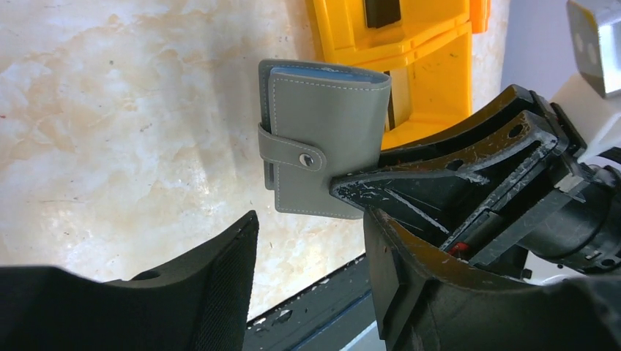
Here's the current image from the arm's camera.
- hand lined up w/ the strap seen at 283,151 to within 0.04 m? Return a boolean.
= True
- How far would the fingers have to move in a straight line to touch the grey card holder seen at 324,99, in m? Just the number.
= 0.070
- how far forward must the claw go to be level with the strap seen at 283,151
In m, please. Just the number.
= 0.061
